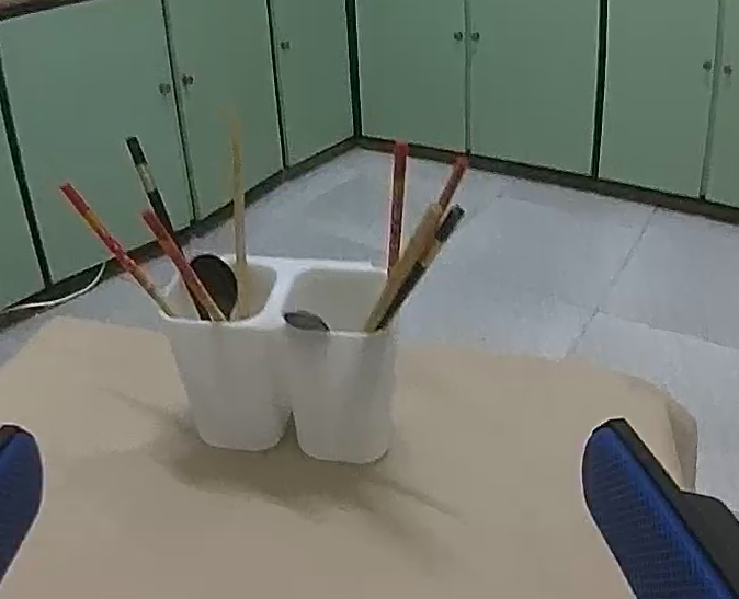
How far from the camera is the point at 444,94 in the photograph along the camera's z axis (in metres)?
2.26

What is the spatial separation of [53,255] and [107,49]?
54.1 cm

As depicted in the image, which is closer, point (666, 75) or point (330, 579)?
point (330, 579)

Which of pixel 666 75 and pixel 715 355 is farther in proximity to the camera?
pixel 666 75

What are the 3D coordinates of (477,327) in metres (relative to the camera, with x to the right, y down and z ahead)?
(0.242, 0.065, 1.498)

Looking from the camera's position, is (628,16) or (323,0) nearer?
(628,16)

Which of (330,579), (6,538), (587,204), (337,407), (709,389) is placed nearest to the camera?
(6,538)

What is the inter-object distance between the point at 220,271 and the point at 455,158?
2012 millimetres

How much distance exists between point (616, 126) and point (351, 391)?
182.9 cm

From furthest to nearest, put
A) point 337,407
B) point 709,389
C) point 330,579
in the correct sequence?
point 709,389 → point 337,407 → point 330,579

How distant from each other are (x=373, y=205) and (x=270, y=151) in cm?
38.4

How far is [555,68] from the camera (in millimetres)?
1985

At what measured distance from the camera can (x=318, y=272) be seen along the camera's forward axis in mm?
446

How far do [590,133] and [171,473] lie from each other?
1.90 meters

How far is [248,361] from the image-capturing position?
0.42 metres

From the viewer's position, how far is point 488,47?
6.827 ft

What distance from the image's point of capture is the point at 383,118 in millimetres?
2461

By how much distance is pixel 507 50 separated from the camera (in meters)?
2.05

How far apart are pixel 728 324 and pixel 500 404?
1.20 m

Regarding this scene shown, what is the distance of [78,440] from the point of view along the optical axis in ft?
1.57

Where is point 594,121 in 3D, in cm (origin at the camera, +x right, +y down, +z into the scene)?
(72.1, -54.9, 199.4)

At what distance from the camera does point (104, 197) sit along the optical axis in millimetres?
1642

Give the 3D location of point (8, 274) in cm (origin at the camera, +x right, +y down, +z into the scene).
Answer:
(-87.5, -4.7, 147.2)
